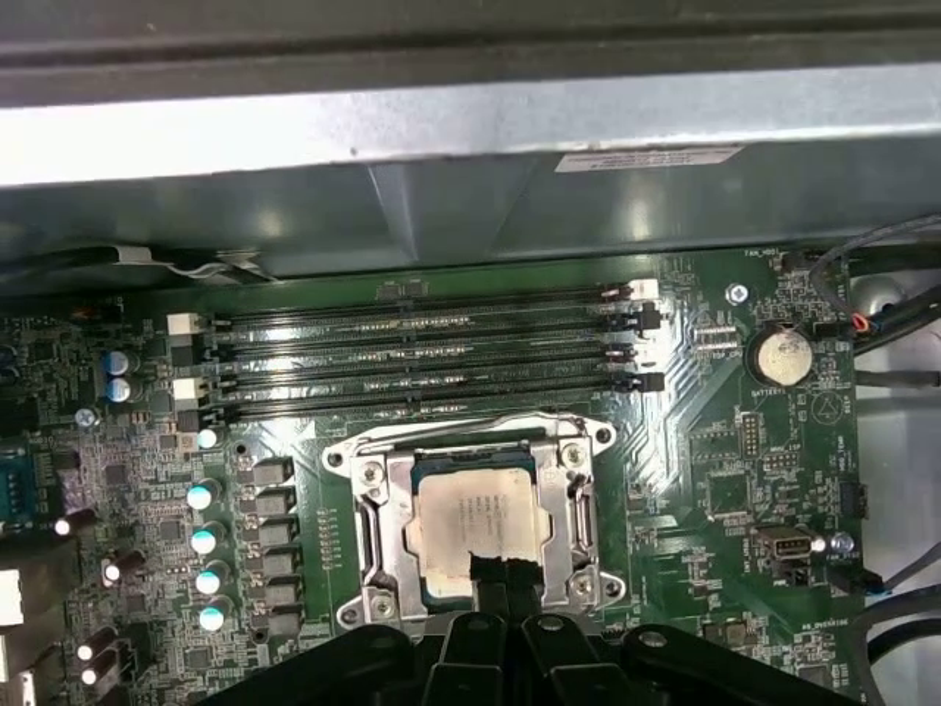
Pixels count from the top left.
<question>What's the camera depth reading for the cpu?</question>
<answer>~0.200 m</answer>
<question>Quick one: is the round coin battery under 0.044 m wide?</question>
<answer>yes</answer>
